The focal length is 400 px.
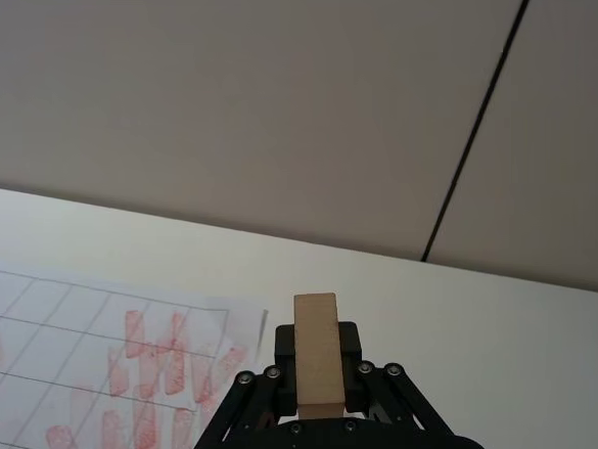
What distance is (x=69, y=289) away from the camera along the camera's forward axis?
0.325 metres

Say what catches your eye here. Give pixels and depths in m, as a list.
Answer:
- paper [62, 325]: 0.303 m
- stamp [317, 351]: 0.150 m

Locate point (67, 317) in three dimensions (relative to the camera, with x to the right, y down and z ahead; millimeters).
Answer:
(-177, 71, 308)

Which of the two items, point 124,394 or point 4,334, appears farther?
point 4,334

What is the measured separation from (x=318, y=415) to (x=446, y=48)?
10.29 inches

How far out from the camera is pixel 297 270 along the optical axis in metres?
0.358

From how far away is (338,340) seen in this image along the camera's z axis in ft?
0.499

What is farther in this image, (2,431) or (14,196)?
(14,196)

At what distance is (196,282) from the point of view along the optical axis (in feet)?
1.117

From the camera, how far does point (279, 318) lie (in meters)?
0.322

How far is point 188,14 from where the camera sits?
0.985ft

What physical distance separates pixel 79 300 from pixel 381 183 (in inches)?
10.58

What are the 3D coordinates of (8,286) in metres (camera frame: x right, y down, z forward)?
(-0.233, 0.050, 0.324)

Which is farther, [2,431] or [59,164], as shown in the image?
[59,164]

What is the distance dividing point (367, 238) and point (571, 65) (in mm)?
212

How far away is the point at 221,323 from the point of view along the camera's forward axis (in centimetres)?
31.4

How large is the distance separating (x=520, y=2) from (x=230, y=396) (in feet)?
0.973

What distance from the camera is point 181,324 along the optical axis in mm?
311
